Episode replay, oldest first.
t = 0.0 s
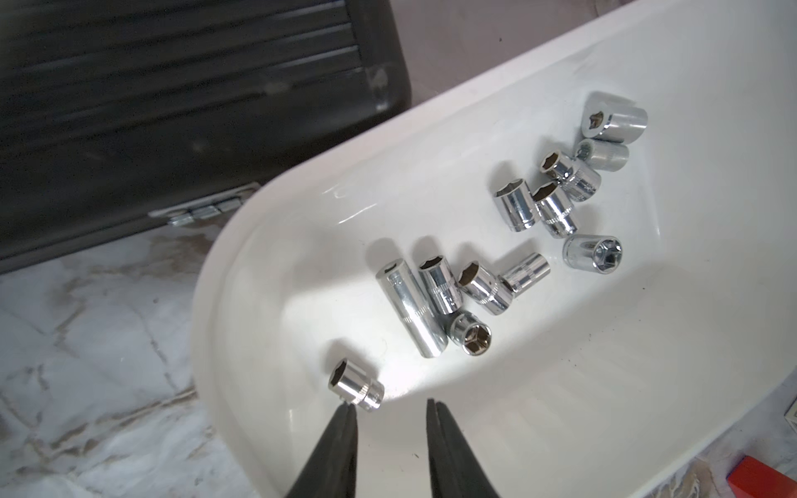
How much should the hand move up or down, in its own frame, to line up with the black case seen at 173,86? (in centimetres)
9.2 up
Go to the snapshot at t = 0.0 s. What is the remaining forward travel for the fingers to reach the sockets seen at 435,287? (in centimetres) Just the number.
5.5
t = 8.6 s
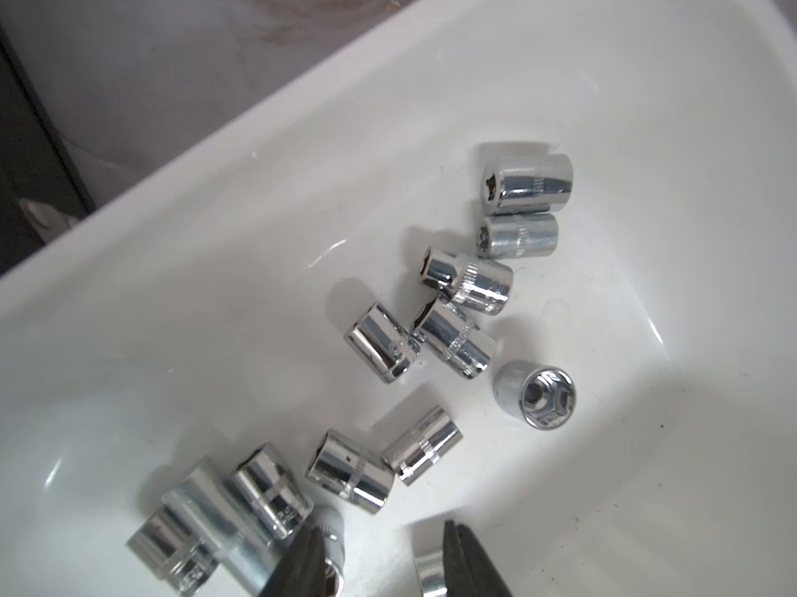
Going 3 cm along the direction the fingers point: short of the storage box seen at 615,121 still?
Yes.
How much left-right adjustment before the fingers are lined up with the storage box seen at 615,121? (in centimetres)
6.6 to the right
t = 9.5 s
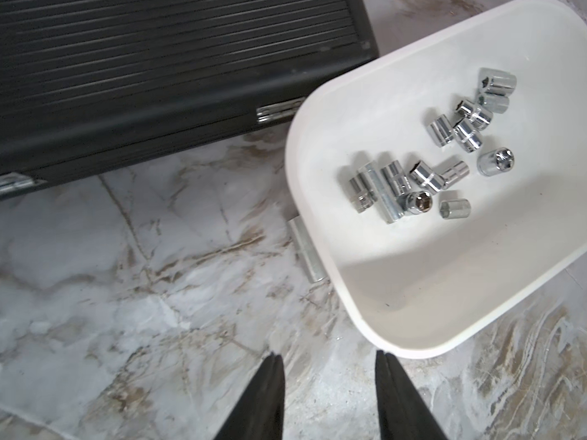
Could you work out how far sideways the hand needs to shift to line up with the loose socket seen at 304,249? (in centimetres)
1.9 to the left
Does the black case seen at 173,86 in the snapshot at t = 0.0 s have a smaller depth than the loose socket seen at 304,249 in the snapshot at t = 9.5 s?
Yes.
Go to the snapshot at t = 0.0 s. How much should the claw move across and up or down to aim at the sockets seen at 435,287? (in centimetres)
2.0 to the right / 1.4 up
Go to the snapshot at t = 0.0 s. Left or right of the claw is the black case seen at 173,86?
left
